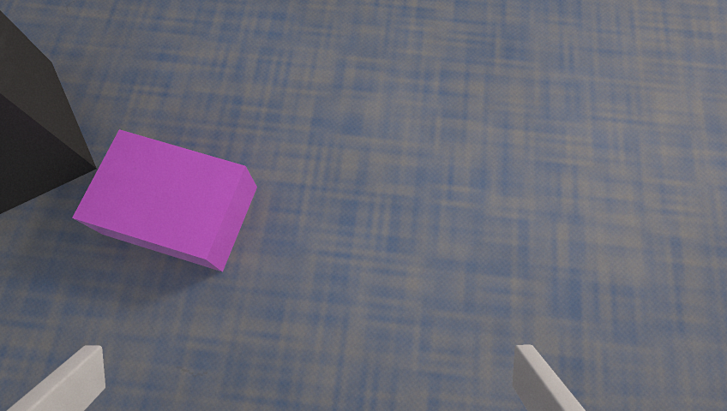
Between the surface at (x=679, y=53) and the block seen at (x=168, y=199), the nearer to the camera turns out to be the block seen at (x=168, y=199).
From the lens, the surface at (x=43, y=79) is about eight inches away.
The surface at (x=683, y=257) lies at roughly eight inches from the camera.
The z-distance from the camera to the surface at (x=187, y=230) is seven inches.
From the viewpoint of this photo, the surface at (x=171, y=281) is eight inches away.
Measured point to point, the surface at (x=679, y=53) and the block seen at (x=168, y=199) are ten inches apart.
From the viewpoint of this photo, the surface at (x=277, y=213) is eight inches away.
